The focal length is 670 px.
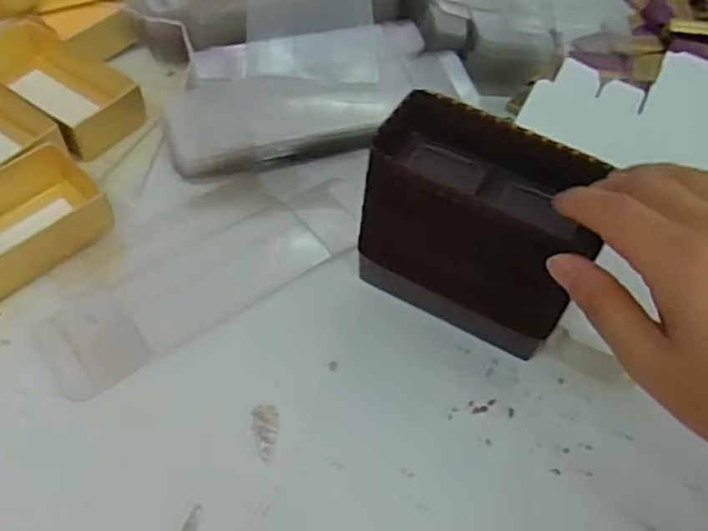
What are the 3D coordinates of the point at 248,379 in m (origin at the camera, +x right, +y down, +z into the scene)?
(-0.055, 0.059, 0.348)

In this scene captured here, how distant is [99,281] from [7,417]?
85mm

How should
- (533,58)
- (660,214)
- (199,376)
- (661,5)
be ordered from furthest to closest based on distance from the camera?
(661,5), (533,58), (199,376), (660,214)

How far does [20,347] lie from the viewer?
1.149 ft

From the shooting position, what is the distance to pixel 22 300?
0.365 meters

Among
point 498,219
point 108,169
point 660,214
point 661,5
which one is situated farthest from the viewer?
point 661,5

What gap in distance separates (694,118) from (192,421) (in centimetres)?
37.1

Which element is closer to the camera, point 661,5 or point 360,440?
point 360,440

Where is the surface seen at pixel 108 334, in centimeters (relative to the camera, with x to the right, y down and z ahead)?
(-13.1, 3.7, 35.6)

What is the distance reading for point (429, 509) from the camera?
1.023 ft

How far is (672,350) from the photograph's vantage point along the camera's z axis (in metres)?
0.224

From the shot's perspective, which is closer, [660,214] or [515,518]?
[660,214]

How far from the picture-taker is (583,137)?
1.441 feet

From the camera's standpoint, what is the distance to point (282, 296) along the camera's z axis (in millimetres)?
378

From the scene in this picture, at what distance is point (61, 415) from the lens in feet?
1.082

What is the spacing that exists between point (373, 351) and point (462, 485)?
0.275 feet

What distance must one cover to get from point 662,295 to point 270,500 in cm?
19.5

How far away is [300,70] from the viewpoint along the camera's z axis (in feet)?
1.457

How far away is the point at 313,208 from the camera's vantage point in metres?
0.419

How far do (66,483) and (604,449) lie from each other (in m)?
0.261

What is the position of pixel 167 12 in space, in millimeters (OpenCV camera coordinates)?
(-131, -178, 471)

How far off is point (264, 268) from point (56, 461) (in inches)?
5.80

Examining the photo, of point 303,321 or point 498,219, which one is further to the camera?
point 303,321
